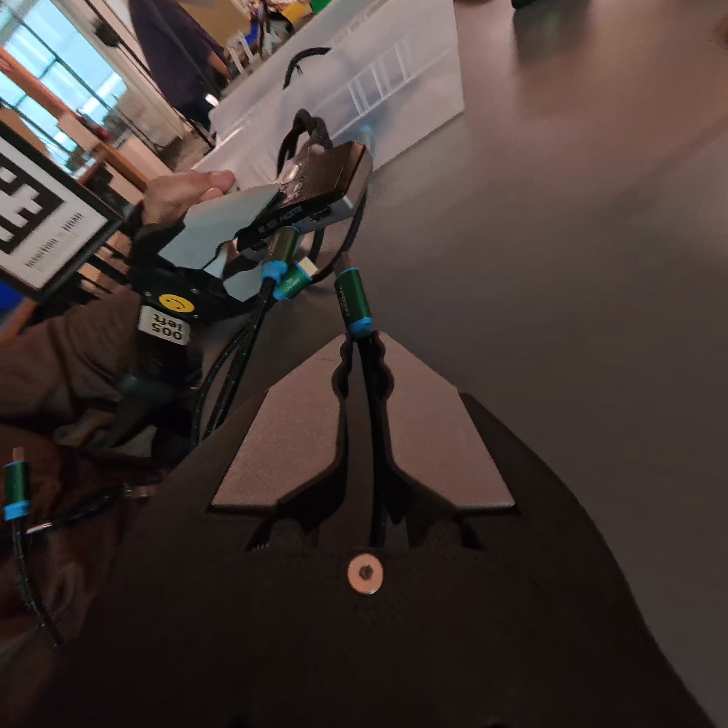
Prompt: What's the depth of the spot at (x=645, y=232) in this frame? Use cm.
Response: Roughly 15.9 centimeters.

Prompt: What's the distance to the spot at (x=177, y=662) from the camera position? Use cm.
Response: Roughly 4.1 centimeters.

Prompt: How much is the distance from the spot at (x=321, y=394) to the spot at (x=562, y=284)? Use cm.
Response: Roughly 15.1 centimeters.

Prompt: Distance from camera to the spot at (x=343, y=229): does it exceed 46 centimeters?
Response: No.

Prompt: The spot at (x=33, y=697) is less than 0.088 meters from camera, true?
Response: No.

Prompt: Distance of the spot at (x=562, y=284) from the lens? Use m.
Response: Roughly 0.167 meters.

